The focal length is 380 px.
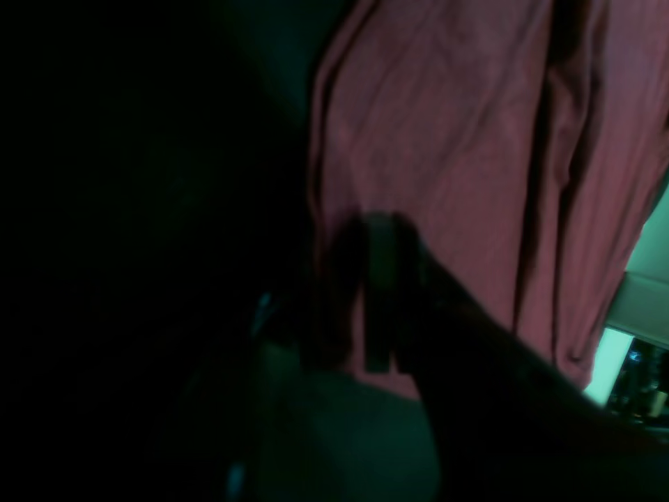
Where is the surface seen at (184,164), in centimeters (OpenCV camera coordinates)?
(-2.9, -1.7, 7.6)

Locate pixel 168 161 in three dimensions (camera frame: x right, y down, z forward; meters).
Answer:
(-0.032, -0.017, 0.074)

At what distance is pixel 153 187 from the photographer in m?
0.074

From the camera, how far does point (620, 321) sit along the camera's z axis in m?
0.671

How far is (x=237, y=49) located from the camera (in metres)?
0.081

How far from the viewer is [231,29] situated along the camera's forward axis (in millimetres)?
82

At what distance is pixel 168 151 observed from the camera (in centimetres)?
7.4

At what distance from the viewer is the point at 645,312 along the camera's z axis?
653mm

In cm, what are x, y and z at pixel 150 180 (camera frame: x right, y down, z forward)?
(-3.4, -1.3, 7.3)

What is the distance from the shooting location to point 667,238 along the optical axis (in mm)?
675

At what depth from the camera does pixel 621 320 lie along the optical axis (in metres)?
0.671

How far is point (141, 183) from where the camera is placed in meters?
0.072
